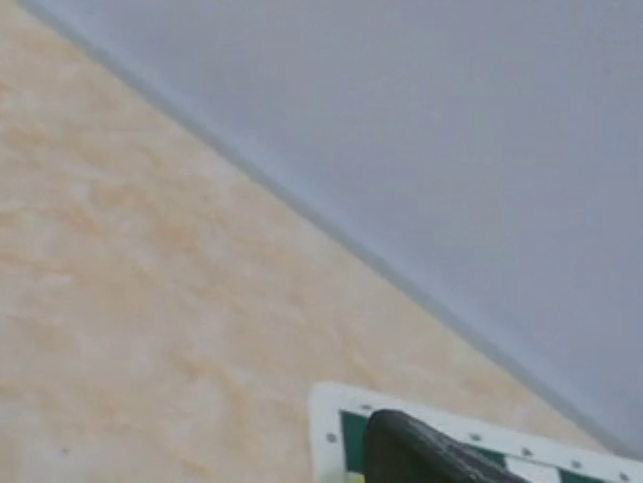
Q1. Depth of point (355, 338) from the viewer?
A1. Approximately 0.557 m

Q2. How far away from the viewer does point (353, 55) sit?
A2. Approximately 0.571 m

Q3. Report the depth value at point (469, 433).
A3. Approximately 0.557 m

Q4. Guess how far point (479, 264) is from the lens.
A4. Approximately 0.619 m

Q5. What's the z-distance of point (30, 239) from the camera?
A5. Approximately 0.471 m

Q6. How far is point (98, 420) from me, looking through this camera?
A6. Approximately 0.426 m

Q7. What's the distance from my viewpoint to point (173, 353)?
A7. Approximately 0.477 m

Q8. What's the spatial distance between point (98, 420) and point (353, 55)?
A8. Approximately 0.273 m

